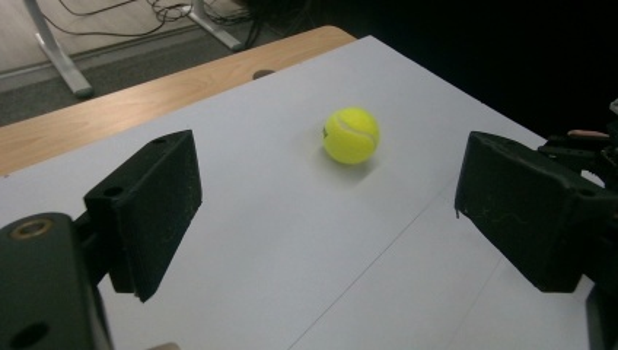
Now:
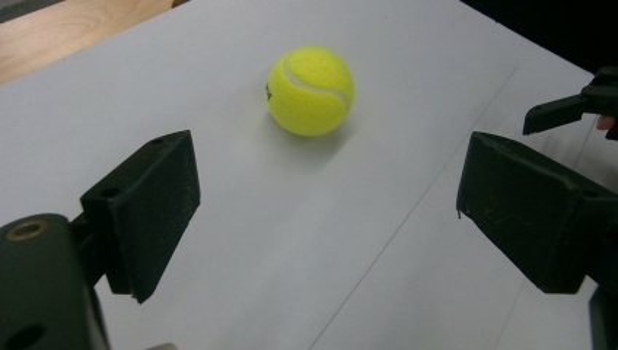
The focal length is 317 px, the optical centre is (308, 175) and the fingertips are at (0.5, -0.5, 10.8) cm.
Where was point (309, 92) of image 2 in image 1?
[352, 133]
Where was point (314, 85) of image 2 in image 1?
[355, 129]
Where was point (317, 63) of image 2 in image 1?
[358, 116]
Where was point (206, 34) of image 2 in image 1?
[277, 97]
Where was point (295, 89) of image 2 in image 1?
[343, 131]
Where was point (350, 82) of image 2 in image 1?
[377, 130]
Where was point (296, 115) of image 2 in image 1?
[342, 148]
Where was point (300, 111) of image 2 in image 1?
[346, 145]
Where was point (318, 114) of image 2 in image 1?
[357, 147]
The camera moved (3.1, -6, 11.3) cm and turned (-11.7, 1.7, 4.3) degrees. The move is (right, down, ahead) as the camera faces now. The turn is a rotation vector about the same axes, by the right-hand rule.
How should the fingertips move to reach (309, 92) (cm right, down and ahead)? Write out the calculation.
Match in image 1: (352, 133)
Lens distortion: small
Without the rotation = (352, 133) rotated by (11.7, -1.7, -4.3) degrees = (338, 62)
Disparity in y = 62 - 92 = -30 px
Pixels from centre = 62 - 175 = -113 px
Depth = (focal length · move down - pixels from centre · move ahead) / disparity = (317 · (-6) - (-113) · 11.3) / (-30) = (-1902 - (-1276.9)) / (-30) = -625.1 / (-30) = 20.8 cm
Right of the camera = (x - centre x) · depth / focal length = (309 - 308) · 20.8 / 317 = 0.1 cm
Down from the camera = (y - centre y) · depth / focal length = (92 - 175) · 20.8 / 317 = -5.4 cm
From the fingertips = (right, down, depth) - fingertips = (0.1, -5.4, 20.8) - (0.5, -0.5, 10.8) = (-0.4, -4.9, 10.0) cm
Between the fingers? no
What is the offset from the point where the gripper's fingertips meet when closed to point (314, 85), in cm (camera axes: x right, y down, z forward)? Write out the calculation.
Match in image 1: (355, 129)
Lens distortion: small
Without the rotation = (355, 129) rotated by (11.7, -1.7, -4.3) degrees = (341, 57)
Disparity in y = 57 - 85 = -28 px
Pixels from centre = 57 - 175 = -118 px
Depth = (focal length · move down - pixels from centre · move ahead) / disparity = (317 · (-6) - (-118) · 11.3) / (-28) = (-1902 - (-1333.4)) / (-28) = -568.6 / (-28) = 20.3 cm
Right of the camera = (x - centre x) · depth / focal length = (314 - 308) · 20.3 / 317 = 0.4 cm
Down from the camera = (y - centre y) · depth / focal length = (85 - 175) · 20.3 / 317 = -5.8 cm
From the fingertips = (right, down, depth) - fingertips = (0.4, -5.8, 20.3) - (0.5, -0.5, 10.8) = (-0.1, -5.3, 9.5) cm
Between the fingers? no
